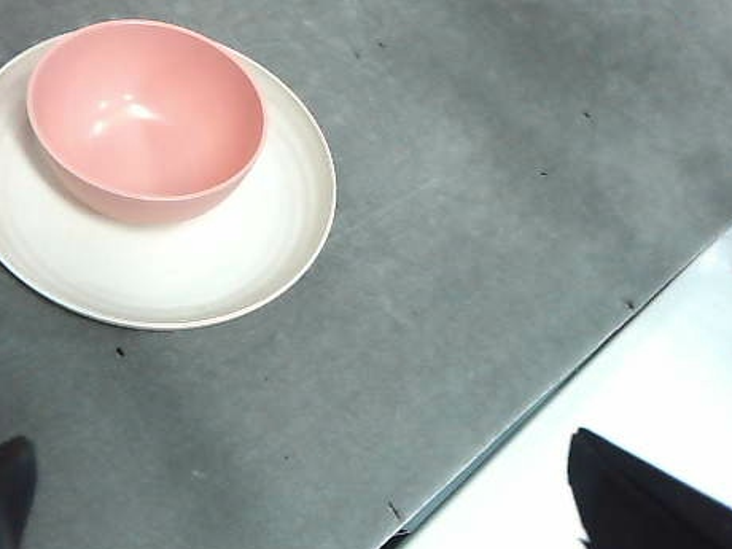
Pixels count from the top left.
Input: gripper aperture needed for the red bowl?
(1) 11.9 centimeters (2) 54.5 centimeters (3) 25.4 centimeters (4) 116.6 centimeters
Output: (1) 11.9 centimeters
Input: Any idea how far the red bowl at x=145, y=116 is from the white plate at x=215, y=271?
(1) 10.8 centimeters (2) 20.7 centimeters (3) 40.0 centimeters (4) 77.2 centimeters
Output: (1) 10.8 centimeters
